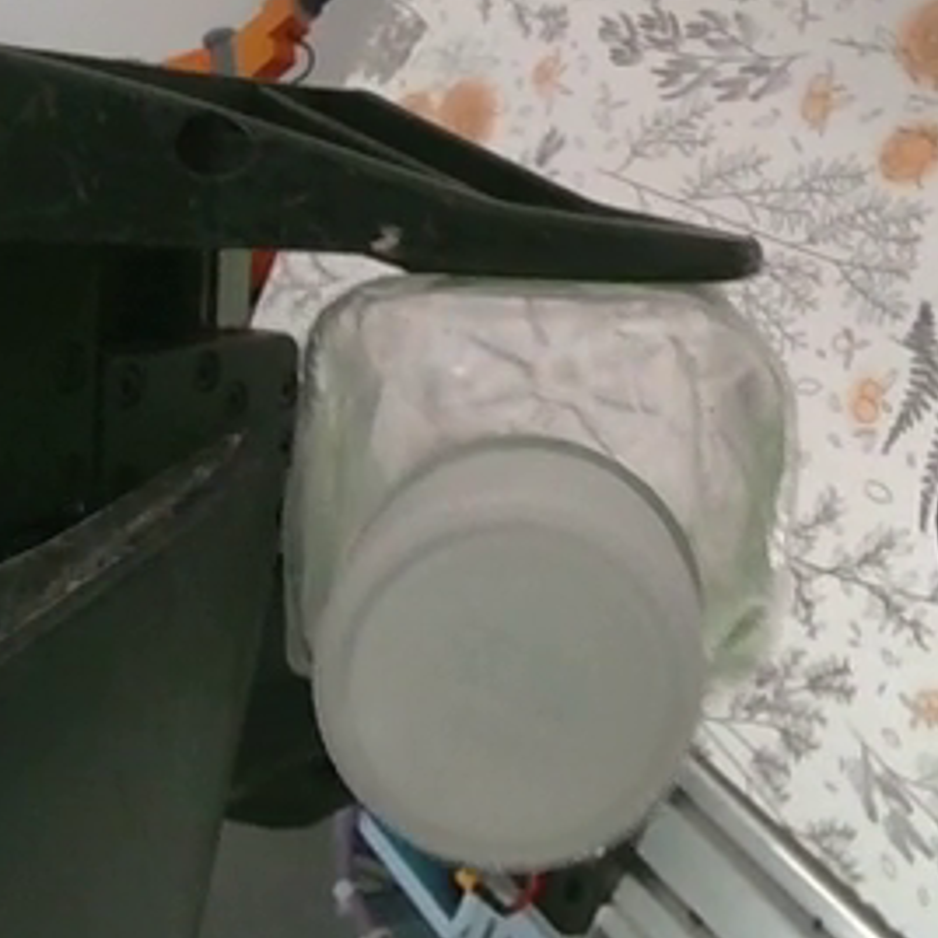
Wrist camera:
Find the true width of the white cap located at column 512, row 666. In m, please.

0.031 meters.

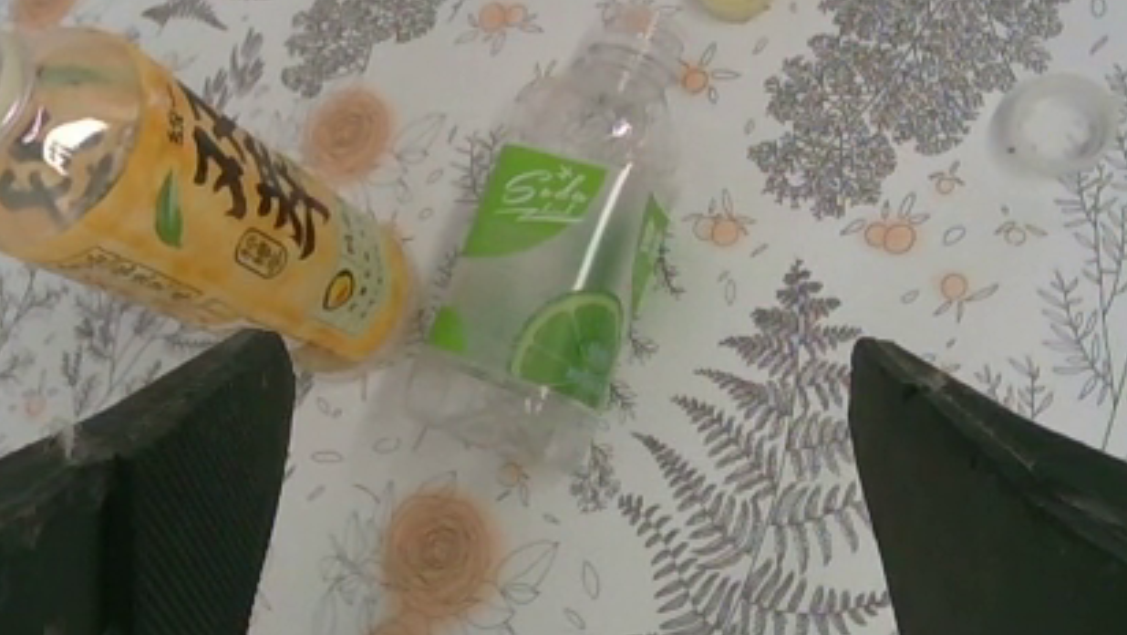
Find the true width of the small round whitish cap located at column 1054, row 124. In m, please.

0.038 meters.

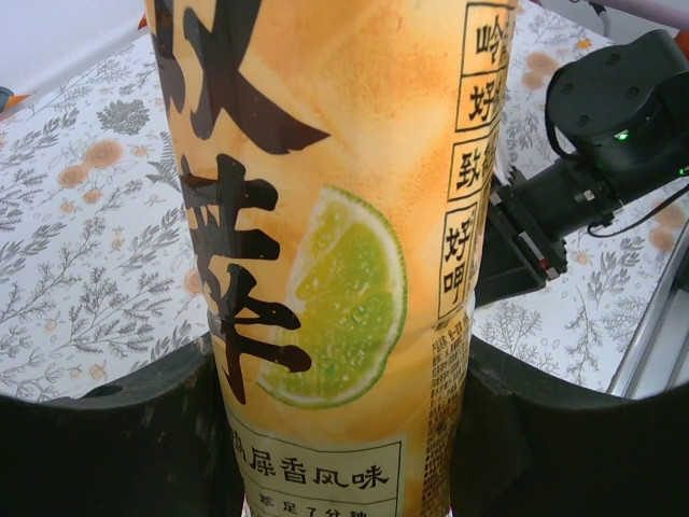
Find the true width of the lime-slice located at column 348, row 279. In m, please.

0.022 meters.

